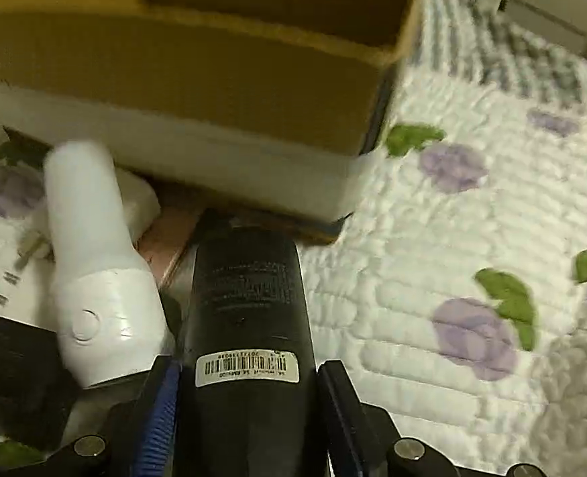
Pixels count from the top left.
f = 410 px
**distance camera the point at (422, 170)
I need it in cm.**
approximately 24.3 cm

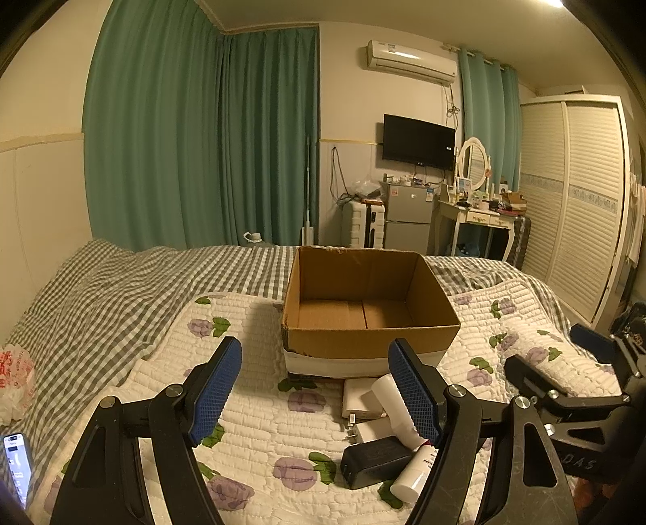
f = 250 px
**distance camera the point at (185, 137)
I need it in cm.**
approximately 134.7 cm

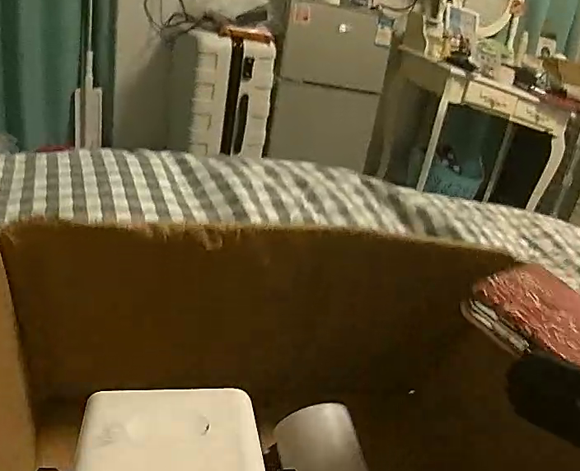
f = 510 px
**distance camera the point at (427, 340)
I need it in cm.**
approximately 24.8 cm

